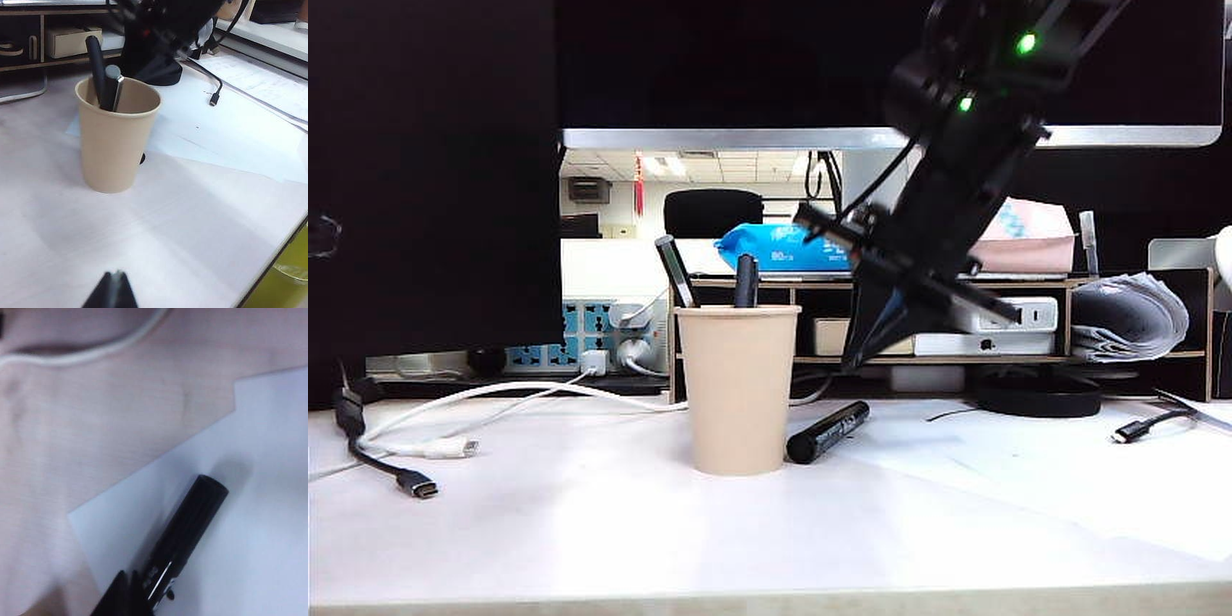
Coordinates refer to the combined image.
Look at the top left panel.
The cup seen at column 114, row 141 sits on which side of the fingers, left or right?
Left
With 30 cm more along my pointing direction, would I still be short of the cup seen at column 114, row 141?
No
